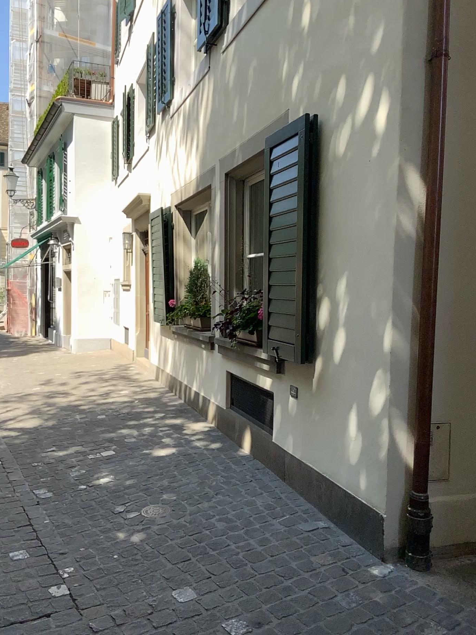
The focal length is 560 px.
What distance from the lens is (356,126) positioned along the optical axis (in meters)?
3.00

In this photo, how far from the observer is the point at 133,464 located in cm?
432

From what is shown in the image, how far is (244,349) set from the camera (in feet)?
14.9

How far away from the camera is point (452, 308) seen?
2.81 meters

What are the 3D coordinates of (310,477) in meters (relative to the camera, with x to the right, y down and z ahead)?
(0.45, 1.00, 3.50)

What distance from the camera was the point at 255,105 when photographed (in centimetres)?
435

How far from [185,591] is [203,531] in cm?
59

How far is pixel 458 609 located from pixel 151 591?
53.5 inches

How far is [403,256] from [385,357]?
519 millimetres

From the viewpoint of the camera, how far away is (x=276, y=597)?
2506mm

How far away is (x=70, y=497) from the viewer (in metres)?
3.70

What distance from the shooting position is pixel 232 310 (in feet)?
15.5

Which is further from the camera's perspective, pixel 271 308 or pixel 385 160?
pixel 271 308

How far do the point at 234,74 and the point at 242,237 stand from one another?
1435 millimetres

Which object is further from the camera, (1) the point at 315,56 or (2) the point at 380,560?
(1) the point at 315,56

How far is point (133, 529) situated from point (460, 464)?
1.85 meters

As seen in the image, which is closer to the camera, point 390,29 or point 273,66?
point 390,29

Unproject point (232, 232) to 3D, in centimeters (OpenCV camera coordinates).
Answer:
(-5, -76, 497)

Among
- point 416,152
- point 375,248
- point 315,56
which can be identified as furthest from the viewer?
point 315,56

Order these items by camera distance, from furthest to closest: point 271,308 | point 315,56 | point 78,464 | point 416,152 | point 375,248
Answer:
1. point 78,464
2. point 271,308
3. point 315,56
4. point 375,248
5. point 416,152

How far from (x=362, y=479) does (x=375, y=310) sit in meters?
0.91

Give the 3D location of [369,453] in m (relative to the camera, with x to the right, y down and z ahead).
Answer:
(0.70, 0.72, 2.94)

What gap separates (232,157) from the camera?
4.83m
